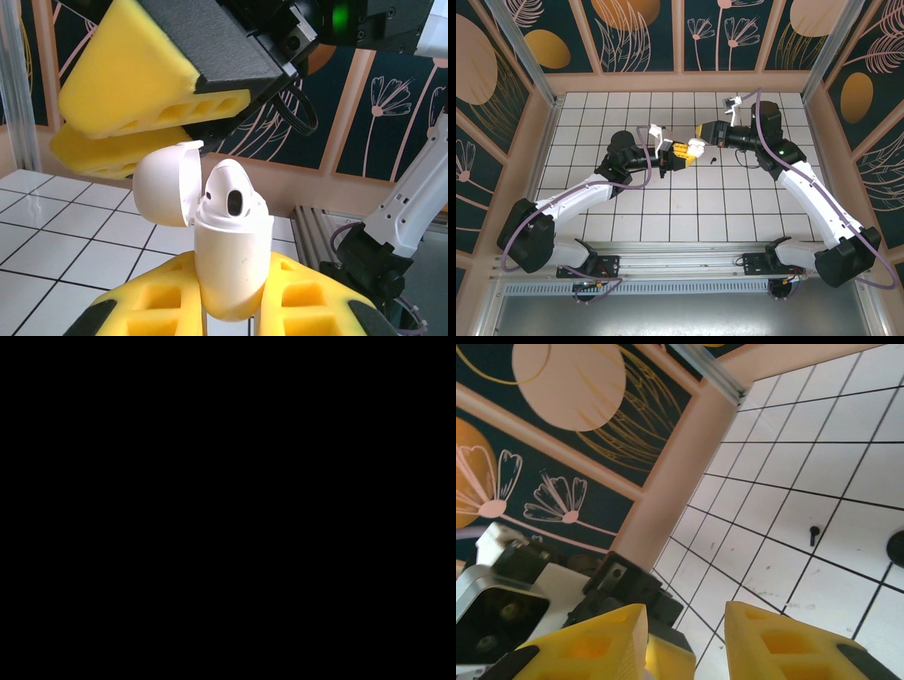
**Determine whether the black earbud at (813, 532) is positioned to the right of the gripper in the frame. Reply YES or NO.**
YES

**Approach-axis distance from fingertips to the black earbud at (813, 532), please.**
Measured along the approach axis, the fingertips are short of the black earbud at (813, 532) by 12.1 in.

